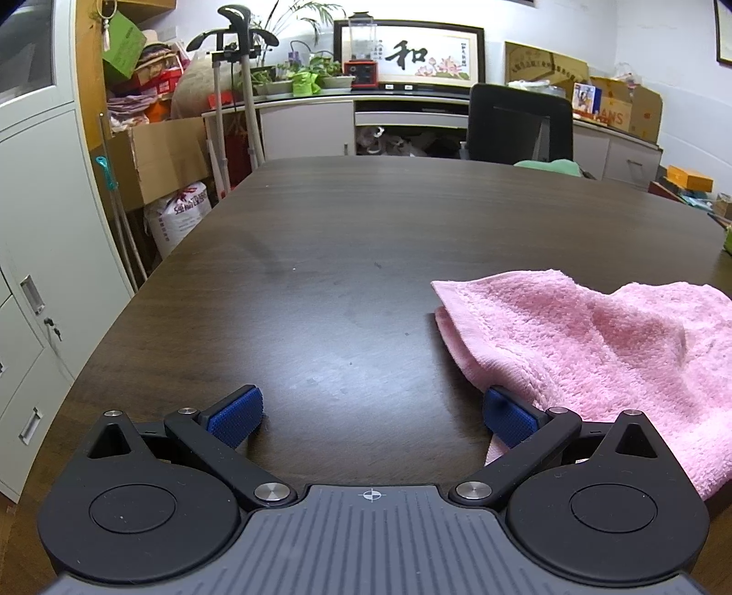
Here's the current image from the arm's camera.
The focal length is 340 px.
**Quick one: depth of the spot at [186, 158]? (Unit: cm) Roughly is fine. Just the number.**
130

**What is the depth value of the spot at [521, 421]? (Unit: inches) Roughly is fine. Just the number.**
4

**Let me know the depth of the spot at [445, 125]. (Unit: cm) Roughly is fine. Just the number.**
136

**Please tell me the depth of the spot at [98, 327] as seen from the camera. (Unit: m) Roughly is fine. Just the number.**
0.81

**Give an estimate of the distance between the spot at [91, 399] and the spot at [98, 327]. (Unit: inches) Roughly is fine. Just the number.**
38

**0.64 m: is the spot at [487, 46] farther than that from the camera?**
yes

